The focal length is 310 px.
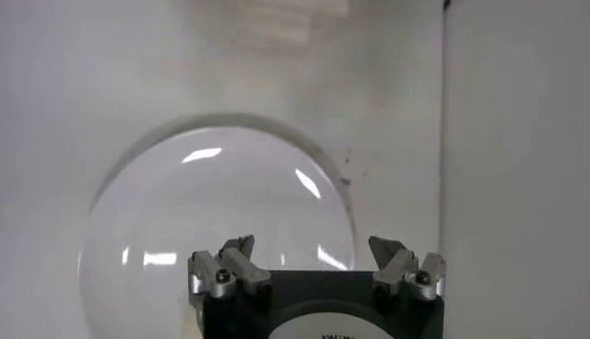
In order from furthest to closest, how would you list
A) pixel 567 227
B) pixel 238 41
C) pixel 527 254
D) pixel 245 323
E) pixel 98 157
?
1. pixel 238 41
2. pixel 98 157
3. pixel 527 254
4. pixel 567 227
5. pixel 245 323

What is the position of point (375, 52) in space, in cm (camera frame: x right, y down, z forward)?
(11.1, -17.2, 43.6)

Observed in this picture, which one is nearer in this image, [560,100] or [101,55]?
[560,100]

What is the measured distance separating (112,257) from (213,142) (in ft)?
0.56

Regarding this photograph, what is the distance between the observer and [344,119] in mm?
420

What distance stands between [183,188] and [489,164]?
1.244 feet

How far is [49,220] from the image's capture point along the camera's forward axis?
337mm

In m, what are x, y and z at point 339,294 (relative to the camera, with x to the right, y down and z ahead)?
(0.020, 0.060, 0.151)

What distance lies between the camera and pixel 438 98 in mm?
454

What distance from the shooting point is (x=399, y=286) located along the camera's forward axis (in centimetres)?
15.4

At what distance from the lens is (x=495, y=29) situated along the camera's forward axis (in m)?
0.39

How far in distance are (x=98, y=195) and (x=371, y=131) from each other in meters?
0.35

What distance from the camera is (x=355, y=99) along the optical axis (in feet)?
1.40

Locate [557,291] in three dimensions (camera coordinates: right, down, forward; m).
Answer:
(0.252, 0.115, 0.295)

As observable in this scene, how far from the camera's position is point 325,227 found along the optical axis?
39.7cm

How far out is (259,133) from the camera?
0.37 metres

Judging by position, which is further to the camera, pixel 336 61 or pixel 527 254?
pixel 336 61

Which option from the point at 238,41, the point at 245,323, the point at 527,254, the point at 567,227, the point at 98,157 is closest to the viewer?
the point at 245,323

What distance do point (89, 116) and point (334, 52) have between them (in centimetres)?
31.7

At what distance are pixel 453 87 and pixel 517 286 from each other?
278mm

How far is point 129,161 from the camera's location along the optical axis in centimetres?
35.9

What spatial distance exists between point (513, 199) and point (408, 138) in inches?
5.91

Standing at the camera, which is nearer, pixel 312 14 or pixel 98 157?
pixel 98 157
